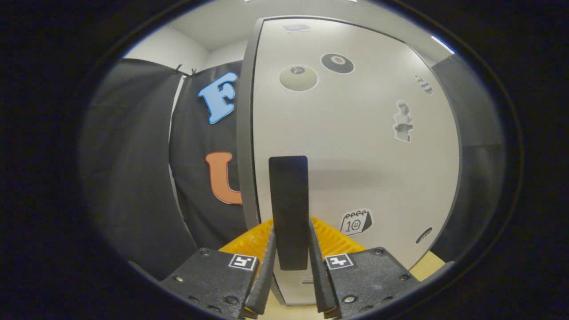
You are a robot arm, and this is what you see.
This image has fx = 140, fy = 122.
Prompt: How much further from the camera does pixel (190,213) appear to be than pixel (312,158)? Report lengths in centimeters.
Response: about 46.3 cm

Prompt: How much further from the camera does pixel (217,85) appear to be than pixel (342,220)? Report lengths in centimeters.
Response: about 48.3 cm

Prompt: How much further from the camera does pixel (216,214) appear to be than pixel (334,190)? Report lengths in centimeters.
Response: about 45.4 cm

Prompt: Straight-line distance, pixel (334,190) to pixel (312,158)? Report lengths in centimeters.
Response: about 5.4 cm

